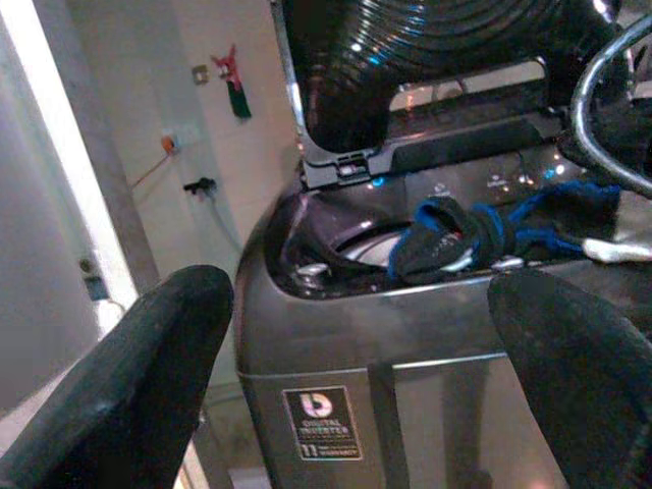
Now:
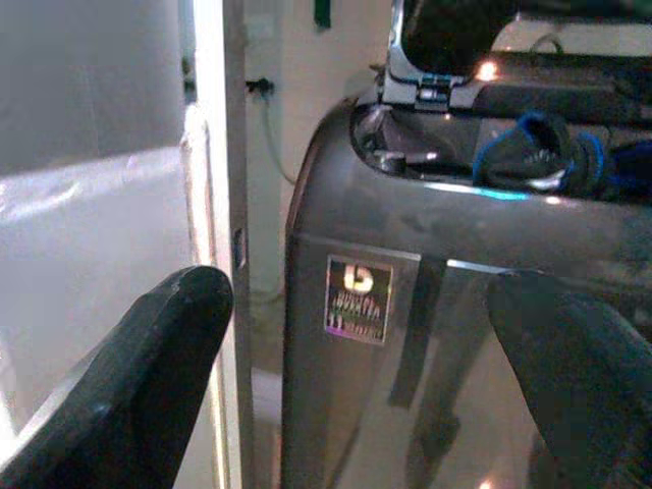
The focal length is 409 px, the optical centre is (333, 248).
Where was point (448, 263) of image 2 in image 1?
[393, 367]
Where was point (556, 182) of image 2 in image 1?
[468, 260]
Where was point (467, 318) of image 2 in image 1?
[430, 413]
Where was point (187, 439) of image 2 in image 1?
on the gripper
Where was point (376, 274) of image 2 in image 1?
[331, 396]
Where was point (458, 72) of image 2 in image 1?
[368, 145]
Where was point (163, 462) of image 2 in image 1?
on the gripper
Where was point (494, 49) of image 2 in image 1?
[396, 109]
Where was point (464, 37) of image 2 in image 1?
[362, 113]
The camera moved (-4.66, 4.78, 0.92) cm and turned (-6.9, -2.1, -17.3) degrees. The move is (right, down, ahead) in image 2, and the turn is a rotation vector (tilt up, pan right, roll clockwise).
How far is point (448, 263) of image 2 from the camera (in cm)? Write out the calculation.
Match in image 1: (393, 367)
Lens distortion: small
With the camera's turn undone = (393, 367) rotated by (6.9, 2.1, 17.3) degrees = (376, 330)
Parallax in x = 376 - 448 = -72 px
Pixels from centre = 376 - 333 = 43 px
Depth = (focal length * move right - pixels from centre * move ahead) / parallax = (409 * (-4.66) - 43 * 0.92) / (-72) = (-1905.94 - 39.56) / (-72) = -1945.5 / (-72) = 27.0 cm
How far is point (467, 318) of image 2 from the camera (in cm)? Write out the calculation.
Match in image 1: (430, 413)
Lens distortion: small
With the camera's turn undone = (430, 413) rotated by (6.9, 2.1, 17.3) degrees = (397, 382)
Parallax in x = 397 - 467 = -70 px
Pixels from centre = 397 - 333 = 64 px
Depth = (focal length * move right - pixels from centre * move ahead) / parallax = (409 * (-4.66) - 64 * 0.92) / (-70) = (-1905.94 - 58.88) / (-70) = -1964.82 / (-70) = 28.1 cm
